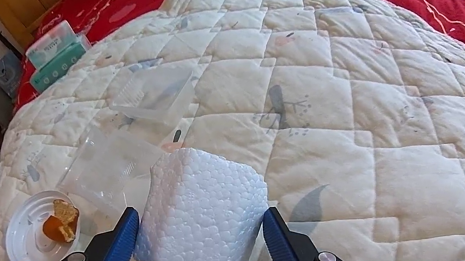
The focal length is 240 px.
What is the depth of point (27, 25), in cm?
115.8
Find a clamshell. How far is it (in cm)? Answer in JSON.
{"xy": [129, 143], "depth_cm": 24.2}
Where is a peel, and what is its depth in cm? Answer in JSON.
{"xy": [60, 226], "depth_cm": 17.7}
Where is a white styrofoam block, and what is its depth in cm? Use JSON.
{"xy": [200, 216], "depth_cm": 10.7}
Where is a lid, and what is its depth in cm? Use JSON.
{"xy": [30, 236], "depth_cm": 20.6}
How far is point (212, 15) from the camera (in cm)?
35.4
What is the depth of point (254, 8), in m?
0.334
